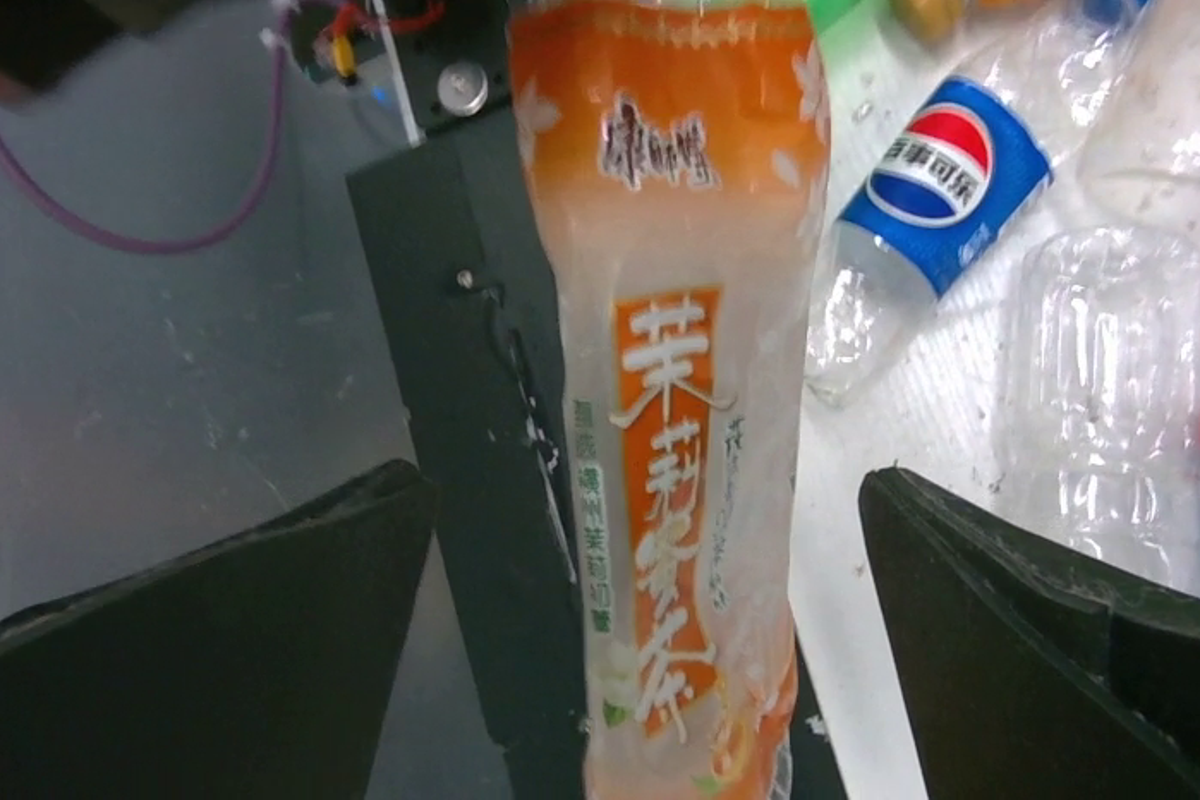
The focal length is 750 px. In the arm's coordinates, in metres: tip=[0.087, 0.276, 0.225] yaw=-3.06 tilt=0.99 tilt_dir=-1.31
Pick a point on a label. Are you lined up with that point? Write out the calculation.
Label: pixel (962, 172)
Spot straight below the gripper: (645, 478)
Error right in the picture: about 0.084 m
Error up in the picture: about 0.119 m
Picture right, in the arm's axes = (cos(yaw), sin(yaw)) = (cos(-3.06), sin(-3.06)) = (-0.997, -0.082)
Picture up, in the arm's axes = (-sin(yaw), cos(yaw)) = (0.082, -0.997)
Move = error right * picture right + error up * picture up = 0.084 * (-0.997, -0.082) + 0.119 * (0.082, -0.997) = (-0.074, -0.126) m
New position = tip + move = (0.087, 0.276) + (-0.074, -0.126) = (0.013, 0.150) m
Length of the move = sqrt((-0.074)^2 + (-0.126)^2) = 0.146 m
Lined up (within 0.02 m)? 0.146 >= 0.02, so no
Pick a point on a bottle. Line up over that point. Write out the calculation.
Bottle: pixel (996, 129)
Spot straight below the gripper: (645, 478)
Error right in the picture: about 0.098 m
Error up in the picture: about 0.136 m
Picture right, in the arm's axes = (cos(yaw), sin(yaw)) = (cos(-3.06), sin(-3.06)) = (-0.997, -0.082)
Picture up, in the arm's axes = (-sin(yaw), cos(yaw)) = (0.082, -0.997)
Move = error right * picture right + error up * picture up = 0.098 * (-0.997, -0.082) + 0.136 * (0.082, -0.997) = (-0.087, -0.144) m
New position = tip + move = (0.087, 0.276) + (-0.087, -0.144) = (0.000, 0.132) m
Length of the move = sqrt((-0.087)^2 + (-0.144)^2) = 0.168 m
Lined up before moving (within 0.02 m)? 0.168 >= 0.02, so no
